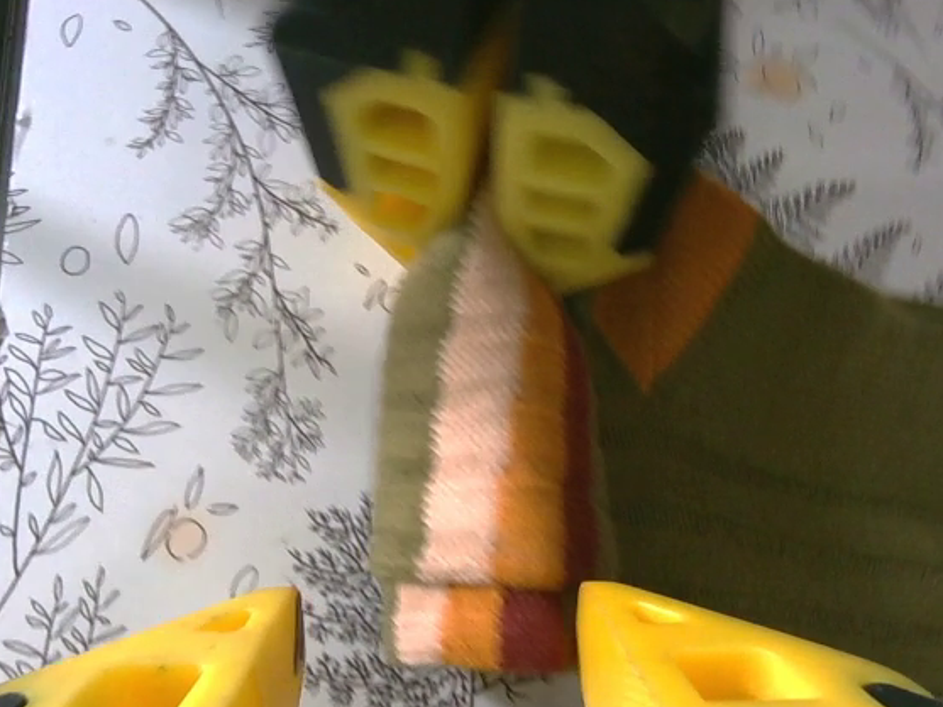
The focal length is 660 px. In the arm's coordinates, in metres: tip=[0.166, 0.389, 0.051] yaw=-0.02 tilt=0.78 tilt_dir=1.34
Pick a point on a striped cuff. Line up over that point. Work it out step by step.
Striped cuff: pixel (488, 471)
Spot straight below the gripper: (435, 617)
Offset right in the image ≈ 0.008 m
Offset up in the image ≈ 0.020 m
Image right, in the arm's axes = (cos(yaw), sin(yaw)) = (cos(-0.02), sin(-0.02)) = (1.000, -0.020)
Image up, in the arm's axes = (-sin(yaw), cos(yaw)) = (0.020, 1.000)
Move = offset right × image right + offset up × image up = 0.008 × (1.000, -0.020) + 0.020 × (0.020, 1.000) = (0.008, 0.020) m
Target = tip + move = (0.166, 0.389) + (0.008, 0.020) = (0.174, 0.409) m
Length of the move = √(0.008² + 0.020²) = 0.022 m
Lined up before the move (within 0.02 m)? 0.022 ≥ 0.02, so no
